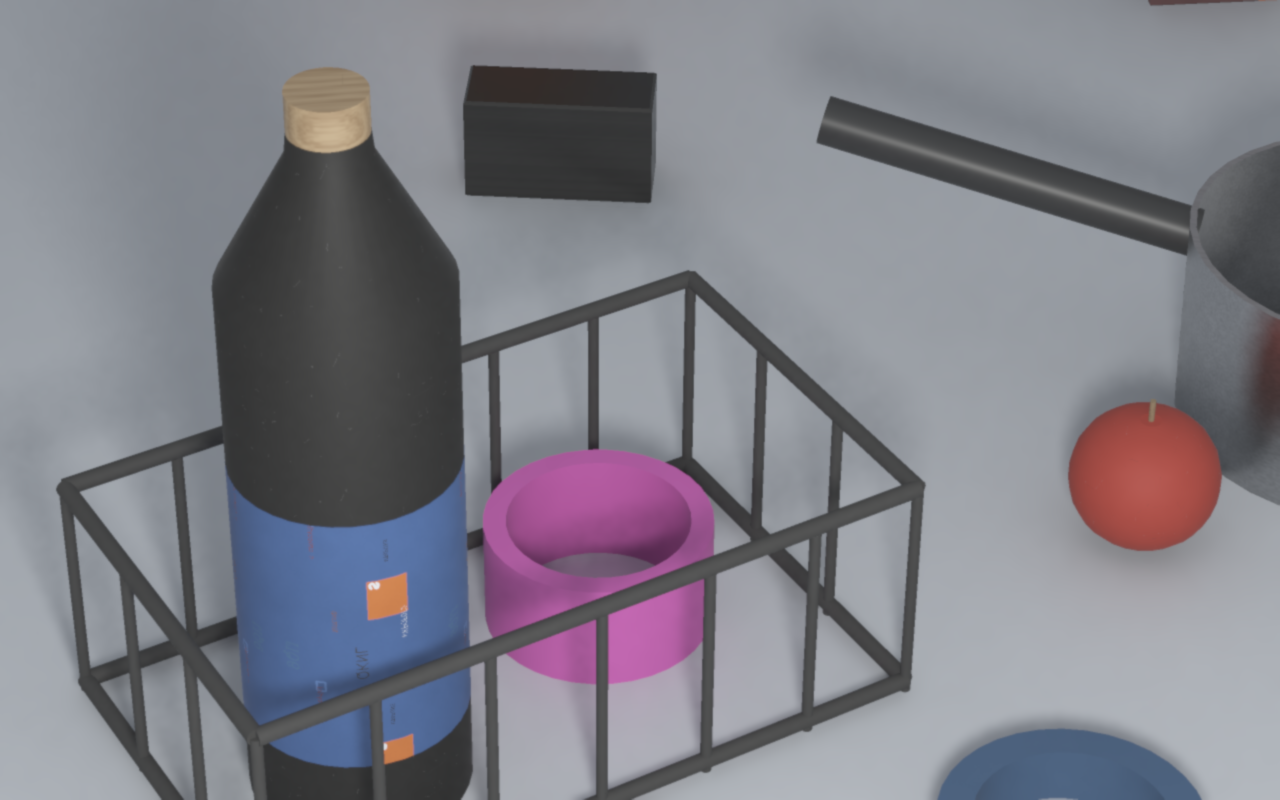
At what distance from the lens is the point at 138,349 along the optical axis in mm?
1619

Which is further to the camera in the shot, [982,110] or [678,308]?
[982,110]

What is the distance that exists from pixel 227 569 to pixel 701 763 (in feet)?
0.773

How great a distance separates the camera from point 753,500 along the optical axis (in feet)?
4.902

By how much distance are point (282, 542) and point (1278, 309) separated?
57.3 cm

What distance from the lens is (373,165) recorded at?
121.9 centimetres

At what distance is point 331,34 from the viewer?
1850mm

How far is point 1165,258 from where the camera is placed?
1686 mm

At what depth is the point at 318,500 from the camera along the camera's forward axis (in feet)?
4.125

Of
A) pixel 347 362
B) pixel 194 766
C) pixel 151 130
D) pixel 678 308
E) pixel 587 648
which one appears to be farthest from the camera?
pixel 151 130

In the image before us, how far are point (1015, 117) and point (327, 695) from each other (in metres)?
0.621

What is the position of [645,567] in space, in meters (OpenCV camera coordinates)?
(0.002, 0.071, 1.493)

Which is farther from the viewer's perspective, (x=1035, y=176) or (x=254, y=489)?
(x=1035, y=176)

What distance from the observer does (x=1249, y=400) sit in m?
1.514

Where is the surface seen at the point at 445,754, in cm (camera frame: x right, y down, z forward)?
(-7.4, 13.6, 135.2)

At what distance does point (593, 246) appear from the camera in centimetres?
169.1

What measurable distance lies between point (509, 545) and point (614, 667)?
0.065 metres

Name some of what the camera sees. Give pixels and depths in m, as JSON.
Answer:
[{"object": "block", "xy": [560, 134], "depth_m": 1.700}]
